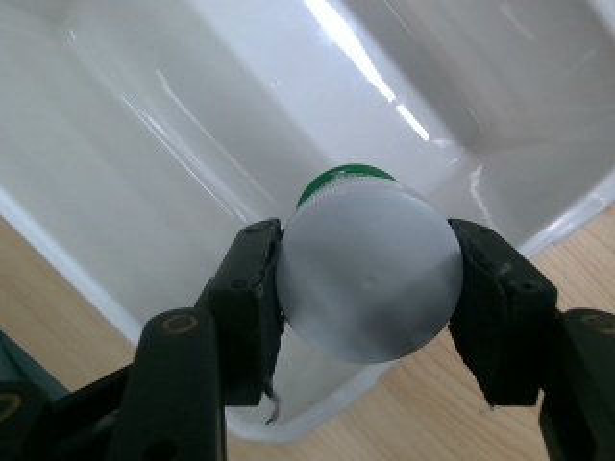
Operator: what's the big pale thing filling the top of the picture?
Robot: It's a glossy white tray with raised sides.
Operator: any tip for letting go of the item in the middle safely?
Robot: Lower it until it's resting on a surface, then open the fingers slowly.
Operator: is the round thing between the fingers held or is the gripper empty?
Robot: held, fingers closed on it
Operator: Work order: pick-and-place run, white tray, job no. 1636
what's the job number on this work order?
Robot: 1636
Operator: Please report the distance between the lens and the spot at <477, 62>. Reply in plain English.
Robot: Relative to the camera, the spot at <477, 62> sits at a depth of 8.5 inches.
